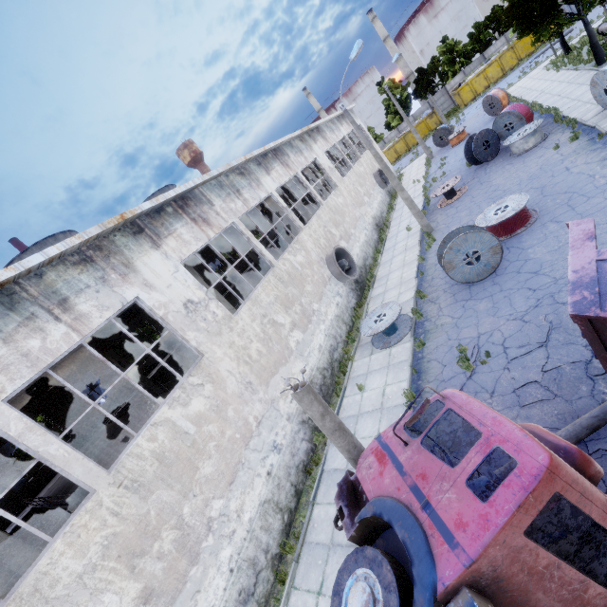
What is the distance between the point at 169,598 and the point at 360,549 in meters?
5.17

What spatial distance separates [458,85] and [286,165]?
43044 millimetres

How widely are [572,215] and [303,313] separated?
10.8m

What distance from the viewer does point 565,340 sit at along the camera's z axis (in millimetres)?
7691

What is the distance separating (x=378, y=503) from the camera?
452 cm

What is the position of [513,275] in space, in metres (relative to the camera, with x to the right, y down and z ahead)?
(7.45, -0.99, 10.76)

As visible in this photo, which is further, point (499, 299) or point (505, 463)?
point (499, 299)

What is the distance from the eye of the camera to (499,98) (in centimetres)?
2681

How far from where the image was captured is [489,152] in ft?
66.9

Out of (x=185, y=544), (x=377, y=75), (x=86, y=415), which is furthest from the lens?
(x=377, y=75)

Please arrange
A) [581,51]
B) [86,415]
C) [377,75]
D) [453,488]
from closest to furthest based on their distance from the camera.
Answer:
[453,488] → [86,415] → [581,51] → [377,75]

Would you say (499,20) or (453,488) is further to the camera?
(499,20)

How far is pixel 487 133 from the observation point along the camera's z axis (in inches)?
791

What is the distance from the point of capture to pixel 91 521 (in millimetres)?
6262

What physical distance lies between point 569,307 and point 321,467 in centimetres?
839

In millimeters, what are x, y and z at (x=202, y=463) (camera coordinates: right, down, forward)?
(-2735, 4328, 8219)

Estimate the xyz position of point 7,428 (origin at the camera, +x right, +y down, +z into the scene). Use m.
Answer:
(-5.83, 2.45, 5.97)

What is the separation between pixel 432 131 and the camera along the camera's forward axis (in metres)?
46.2

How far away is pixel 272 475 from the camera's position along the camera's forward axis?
374 inches

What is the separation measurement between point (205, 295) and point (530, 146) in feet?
65.9

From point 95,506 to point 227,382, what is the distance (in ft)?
13.9

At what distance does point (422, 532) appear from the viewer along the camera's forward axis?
12.4ft

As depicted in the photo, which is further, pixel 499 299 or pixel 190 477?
pixel 499 299
